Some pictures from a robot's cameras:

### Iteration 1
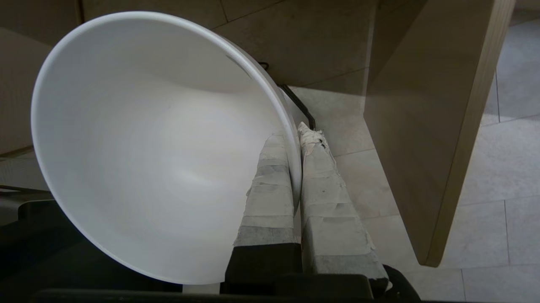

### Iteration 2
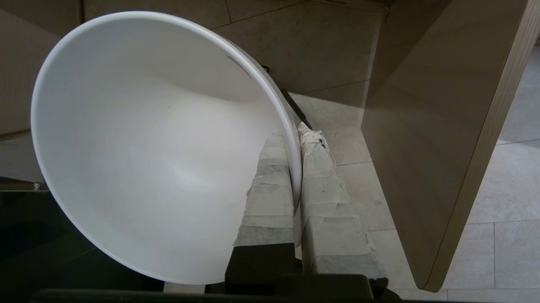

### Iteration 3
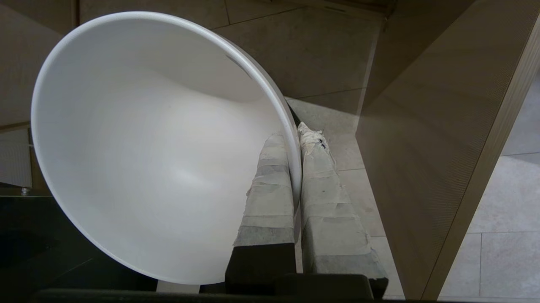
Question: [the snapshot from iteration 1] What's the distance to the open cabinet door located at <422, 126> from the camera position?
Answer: 37.3 cm

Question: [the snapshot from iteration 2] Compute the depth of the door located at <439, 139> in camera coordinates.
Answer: 32.5 cm

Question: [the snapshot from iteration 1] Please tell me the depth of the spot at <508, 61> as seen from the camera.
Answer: 96.8 cm

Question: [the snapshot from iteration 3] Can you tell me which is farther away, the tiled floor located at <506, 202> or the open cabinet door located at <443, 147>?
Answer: the tiled floor

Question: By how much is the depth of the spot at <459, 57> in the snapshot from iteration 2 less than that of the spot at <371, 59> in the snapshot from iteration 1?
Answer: 68.1 cm

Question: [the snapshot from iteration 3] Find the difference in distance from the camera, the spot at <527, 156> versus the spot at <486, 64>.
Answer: 76.9 cm

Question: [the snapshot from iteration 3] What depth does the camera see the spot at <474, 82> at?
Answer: 27.3 cm

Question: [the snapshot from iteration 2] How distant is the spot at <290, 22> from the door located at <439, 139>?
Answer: 92.2 cm

